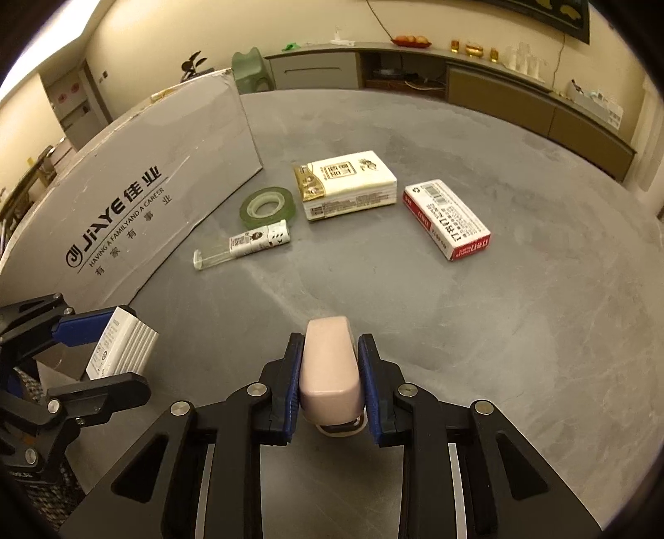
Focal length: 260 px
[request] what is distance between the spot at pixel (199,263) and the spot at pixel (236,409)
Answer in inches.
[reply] 5.8 in
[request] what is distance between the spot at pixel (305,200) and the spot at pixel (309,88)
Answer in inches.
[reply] 62.3 in
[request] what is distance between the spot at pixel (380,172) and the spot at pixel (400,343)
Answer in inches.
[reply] 5.1 in
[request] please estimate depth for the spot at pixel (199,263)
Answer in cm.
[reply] 18.6 cm
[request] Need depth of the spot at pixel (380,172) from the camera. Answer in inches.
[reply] 7.4 in
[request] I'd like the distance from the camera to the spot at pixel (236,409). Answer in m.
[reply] 0.068 m
